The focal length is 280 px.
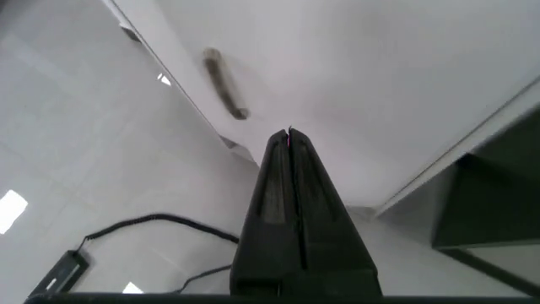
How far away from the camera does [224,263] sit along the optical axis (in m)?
0.893

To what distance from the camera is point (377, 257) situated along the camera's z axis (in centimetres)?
86.9

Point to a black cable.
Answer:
(159, 217)

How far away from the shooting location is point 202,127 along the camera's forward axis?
1.009 m

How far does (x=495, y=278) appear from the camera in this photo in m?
0.802

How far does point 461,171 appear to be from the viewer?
87.6cm
